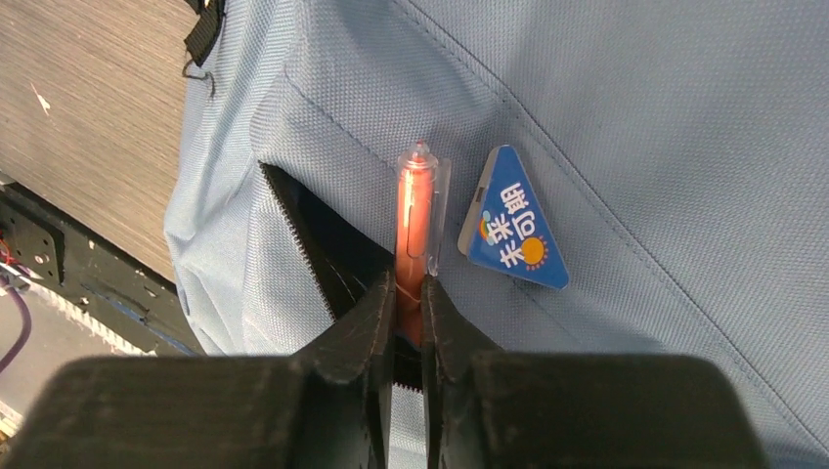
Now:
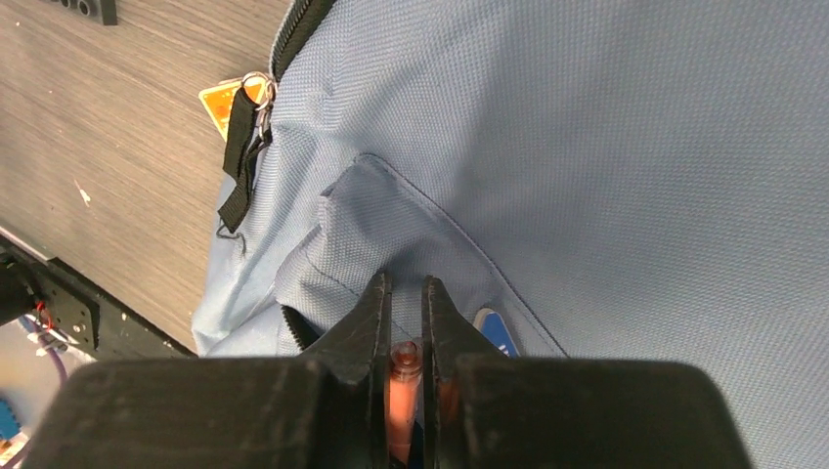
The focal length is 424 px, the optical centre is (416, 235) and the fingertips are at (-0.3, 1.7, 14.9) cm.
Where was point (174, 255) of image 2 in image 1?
[146, 166]
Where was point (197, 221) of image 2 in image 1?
[171, 122]
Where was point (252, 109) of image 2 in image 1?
out of view
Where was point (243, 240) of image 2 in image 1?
[213, 81]
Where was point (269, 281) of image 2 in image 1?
[251, 132]
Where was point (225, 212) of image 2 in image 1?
[192, 41]
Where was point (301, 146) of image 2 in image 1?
out of view
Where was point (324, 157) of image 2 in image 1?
out of view
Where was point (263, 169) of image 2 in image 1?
out of view
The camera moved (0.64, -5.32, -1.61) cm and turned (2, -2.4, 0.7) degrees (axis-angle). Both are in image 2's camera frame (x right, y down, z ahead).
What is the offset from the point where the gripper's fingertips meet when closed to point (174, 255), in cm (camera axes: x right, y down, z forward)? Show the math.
Same point in image 1: (146, 166)
Lens distortion: small
With the camera's turn undone = (146, 166) rotated by (-2, 2.4, -0.7) degrees = (171, 186)
Disparity in y = 186 - 255 = -69 px
Pixels from centre = 186 - 235 = -49 px
Depth = (focal length · move down - pixels from centre · move ahead) / disparity = (424 · (-5.32) - (-49) · (-1.61)) / (-69) = (-2255.68 - 78.89) / (-69) = -2334.57 / (-69) = 33.8 cm
Right of the camera ≈ -19.5 cm
Down from the camera ≈ 1.6 cm
Offset = (right, down, depth) - fingertips = (-19.5, 1.6, 33.8) - (-0.3, 1.7, 14.9) = (-19.2, -0.1, 18.9) cm
Would the fingertips close on that exact spot? no
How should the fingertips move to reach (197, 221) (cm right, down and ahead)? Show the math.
Same point in image 1: (171, 122)
Lens distortion: small
With the camera's turn undone = (171, 122) rotated by (-2, 2.4, -0.7) degrees = (195, 143)
Disparity in y = 143 - 221 = -78 px
Pixels from centre = 143 - 235 = -92 px
Depth = (focal length · move down - pixels from centre · move ahead) / disparity = (424 · (-5.32) - (-92) · (-1.61)) / (-78) = (-2255.68 - 148.12) / (-78) = -2403.8 / (-78) = 30.8 cm
Right of the camera ≈ -16.0 cm
Down from the camera ≈ -1.1 cm
Offset = (right, down, depth) - fingertips = (-16.0, -1.1, 30.8) - (-0.3, 1.7, 14.9) = (-15.7, -2.8, 15.9) cm
Would the fingertips close on that exact spot? no
